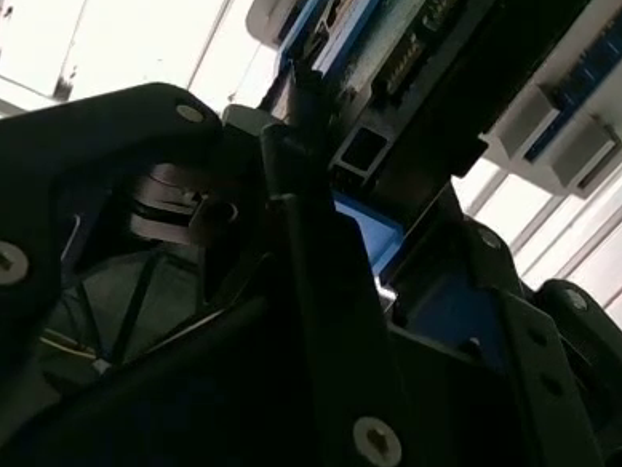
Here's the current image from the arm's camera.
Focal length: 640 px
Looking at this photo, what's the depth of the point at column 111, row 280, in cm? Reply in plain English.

The camera sees the point at column 111, row 280 at a depth of 144.6 centimetres.

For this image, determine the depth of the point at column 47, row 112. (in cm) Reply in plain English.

The point at column 47, row 112 appears at a camera distance of 9.1 centimetres.

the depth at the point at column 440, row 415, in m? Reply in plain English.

The depth of the point at column 440, row 415 is 0.083 metres.

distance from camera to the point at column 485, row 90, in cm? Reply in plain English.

The depth of the point at column 485, row 90 is 11.0 centimetres.

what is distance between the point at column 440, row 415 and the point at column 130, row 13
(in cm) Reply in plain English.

Measured point to point, the point at column 440, row 415 and the point at column 130, row 13 are 28.8 centimetres apart.

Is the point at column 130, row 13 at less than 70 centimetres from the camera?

Yes.

